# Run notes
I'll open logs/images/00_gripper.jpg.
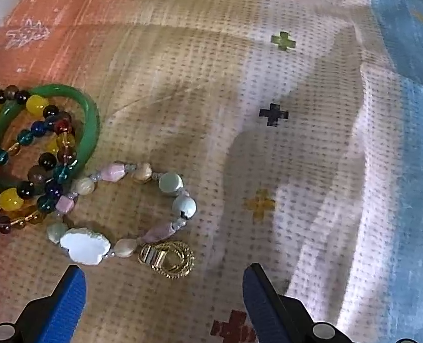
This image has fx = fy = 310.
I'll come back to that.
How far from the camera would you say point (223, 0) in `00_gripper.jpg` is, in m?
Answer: 0.205
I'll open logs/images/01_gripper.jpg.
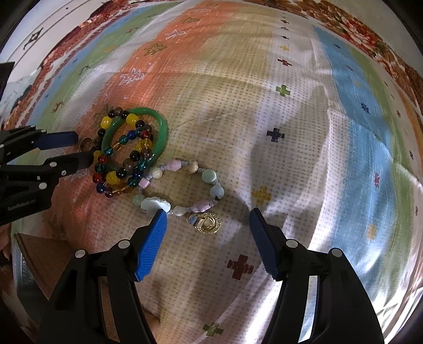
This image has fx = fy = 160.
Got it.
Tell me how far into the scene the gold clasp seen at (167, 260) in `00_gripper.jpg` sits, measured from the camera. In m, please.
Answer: 0.134
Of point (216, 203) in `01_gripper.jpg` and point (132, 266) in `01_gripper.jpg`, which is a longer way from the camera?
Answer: point (216, 203) in `01_gripper.jpg`
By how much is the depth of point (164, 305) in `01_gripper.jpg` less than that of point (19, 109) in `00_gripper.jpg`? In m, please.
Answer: 0.069
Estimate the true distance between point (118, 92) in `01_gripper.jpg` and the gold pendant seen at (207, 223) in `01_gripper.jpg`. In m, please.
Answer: 0.190
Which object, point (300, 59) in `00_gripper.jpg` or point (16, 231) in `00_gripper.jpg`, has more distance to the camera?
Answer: point (300, 59) in `00_gripper.jpg`
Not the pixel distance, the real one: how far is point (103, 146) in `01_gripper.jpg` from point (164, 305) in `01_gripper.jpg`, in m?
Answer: 0.158
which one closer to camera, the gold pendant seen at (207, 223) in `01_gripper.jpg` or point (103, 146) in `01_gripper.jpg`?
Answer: gold pendant seen at (207, 223) in `01_gripper.jpg`
